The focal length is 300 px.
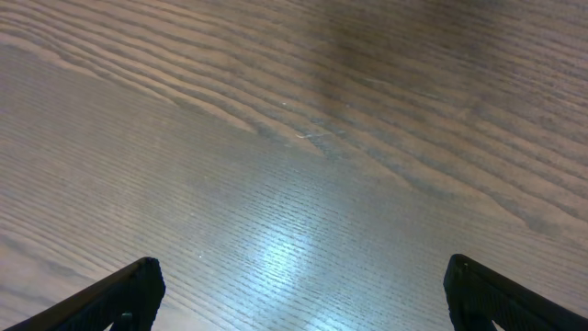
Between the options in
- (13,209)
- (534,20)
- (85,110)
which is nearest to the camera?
(534,20)

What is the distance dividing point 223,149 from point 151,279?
17.6 centimetres

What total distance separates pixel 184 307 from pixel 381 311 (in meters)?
0.18

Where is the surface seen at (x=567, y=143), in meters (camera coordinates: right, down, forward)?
(0.195, -0.016, 0.213)

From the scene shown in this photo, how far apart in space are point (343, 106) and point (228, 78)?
99mm

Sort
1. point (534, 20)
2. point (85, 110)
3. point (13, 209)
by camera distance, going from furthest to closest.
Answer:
point (13, 209)
point (85, 110)
point (534, 20)

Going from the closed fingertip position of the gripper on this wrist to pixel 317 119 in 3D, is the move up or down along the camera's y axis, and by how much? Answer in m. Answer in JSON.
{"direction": "up", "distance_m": 0.071}

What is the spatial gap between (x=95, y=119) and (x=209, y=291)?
0.630 feet

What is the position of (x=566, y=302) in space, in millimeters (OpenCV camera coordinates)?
(203, 102, 222)

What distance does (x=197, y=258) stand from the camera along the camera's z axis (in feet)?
0.89

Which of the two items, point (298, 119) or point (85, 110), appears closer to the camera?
point (298, 119)

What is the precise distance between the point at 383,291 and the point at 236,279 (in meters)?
0.13

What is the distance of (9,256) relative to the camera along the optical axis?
30.7 cm

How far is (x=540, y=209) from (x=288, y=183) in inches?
7.56

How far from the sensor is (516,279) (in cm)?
22.7

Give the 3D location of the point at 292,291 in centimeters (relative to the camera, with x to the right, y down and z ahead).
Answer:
(-0.3, 10.9, 25.8)

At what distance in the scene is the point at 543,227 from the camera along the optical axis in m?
0.22

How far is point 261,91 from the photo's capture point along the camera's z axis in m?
0.25

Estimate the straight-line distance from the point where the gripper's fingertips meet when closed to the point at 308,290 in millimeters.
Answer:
176

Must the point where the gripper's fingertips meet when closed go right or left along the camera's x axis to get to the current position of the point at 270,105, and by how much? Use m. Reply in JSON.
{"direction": "left", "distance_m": 0.020}

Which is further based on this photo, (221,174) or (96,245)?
(96,245)

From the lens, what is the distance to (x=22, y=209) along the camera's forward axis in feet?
0.98

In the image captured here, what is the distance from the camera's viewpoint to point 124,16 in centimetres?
26.2

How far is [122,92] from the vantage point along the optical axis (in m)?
0.27

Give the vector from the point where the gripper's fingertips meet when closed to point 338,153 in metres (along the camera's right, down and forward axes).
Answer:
(0.035, -0.044, 0.146)

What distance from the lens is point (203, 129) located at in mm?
259

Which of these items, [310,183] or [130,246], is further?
[130,246]
